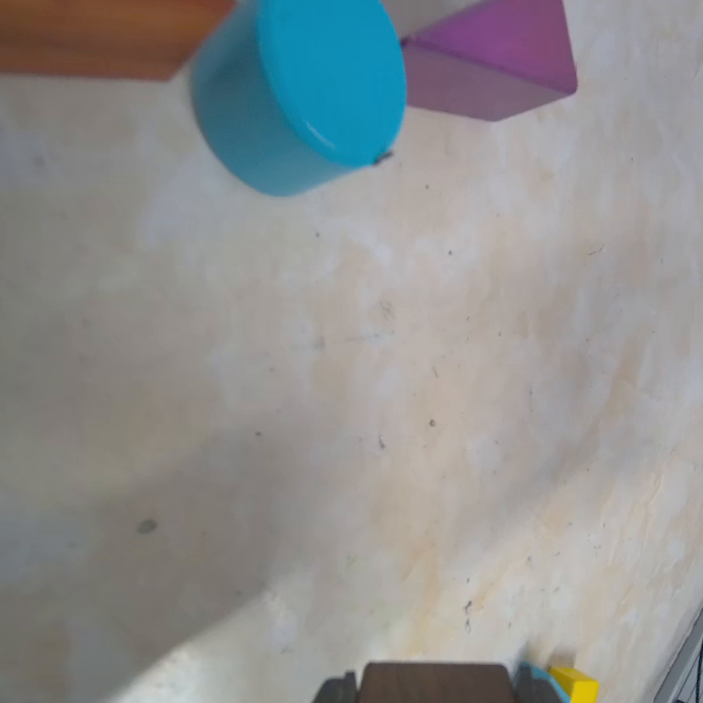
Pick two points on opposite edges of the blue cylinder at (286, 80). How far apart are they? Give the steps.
Real size ≈ 3.7 cm
Edge pixels: (196, 117), (396, 37)
Apparent size = √((396 - 196)² + (117 - 37)²) = 215 px
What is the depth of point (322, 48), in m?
0.073
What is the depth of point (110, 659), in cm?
8.8
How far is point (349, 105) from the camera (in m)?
0.077
